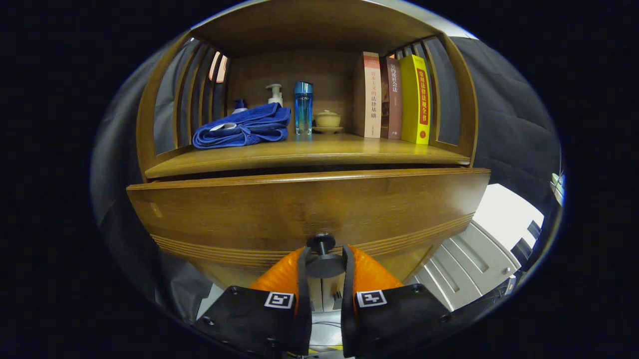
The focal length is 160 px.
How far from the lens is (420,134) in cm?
28.9

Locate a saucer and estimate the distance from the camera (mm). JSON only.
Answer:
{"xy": [327, 129], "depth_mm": 402}

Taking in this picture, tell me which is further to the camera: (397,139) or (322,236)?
(397,139)

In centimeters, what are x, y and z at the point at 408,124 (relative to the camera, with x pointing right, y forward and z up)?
(19.2, 31.2, 16.3)

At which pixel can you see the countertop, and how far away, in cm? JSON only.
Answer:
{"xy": [309, 152], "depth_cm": 16.8}

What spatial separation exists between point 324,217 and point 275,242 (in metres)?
0.054

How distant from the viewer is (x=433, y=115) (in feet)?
0.858

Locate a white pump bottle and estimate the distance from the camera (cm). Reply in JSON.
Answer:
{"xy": [274, 93], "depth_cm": 37.6}

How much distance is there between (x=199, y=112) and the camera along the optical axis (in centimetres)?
25.6

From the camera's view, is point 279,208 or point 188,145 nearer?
point 279,208

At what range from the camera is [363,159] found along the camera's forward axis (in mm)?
166

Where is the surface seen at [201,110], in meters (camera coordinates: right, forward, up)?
(-0.287, 0.259, 0.205)

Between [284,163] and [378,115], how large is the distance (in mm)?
273

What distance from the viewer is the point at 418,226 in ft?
0.537

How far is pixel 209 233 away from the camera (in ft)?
0.415

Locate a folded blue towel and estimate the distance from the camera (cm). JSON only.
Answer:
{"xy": [244, 128], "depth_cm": 21.9}

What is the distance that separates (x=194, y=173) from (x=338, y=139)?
0.761 ft

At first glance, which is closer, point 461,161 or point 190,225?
point 190,225

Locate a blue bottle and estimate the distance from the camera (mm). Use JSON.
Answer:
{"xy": [303, 107], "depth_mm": 393}

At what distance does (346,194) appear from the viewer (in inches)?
5.03

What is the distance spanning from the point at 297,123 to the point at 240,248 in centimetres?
39.0

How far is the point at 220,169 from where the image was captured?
5.87 inches
